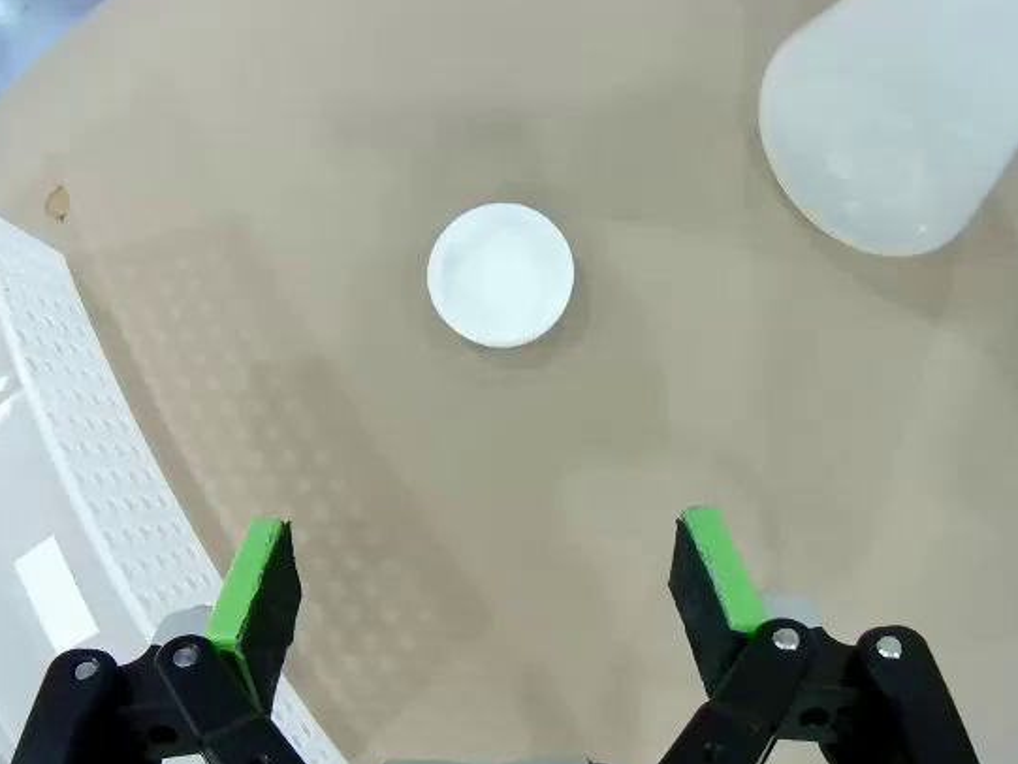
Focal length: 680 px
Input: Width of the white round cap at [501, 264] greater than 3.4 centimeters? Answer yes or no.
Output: yes
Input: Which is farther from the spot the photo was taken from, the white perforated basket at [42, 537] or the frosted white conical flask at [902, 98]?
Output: white perforated basket
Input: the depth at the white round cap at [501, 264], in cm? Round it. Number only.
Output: 25
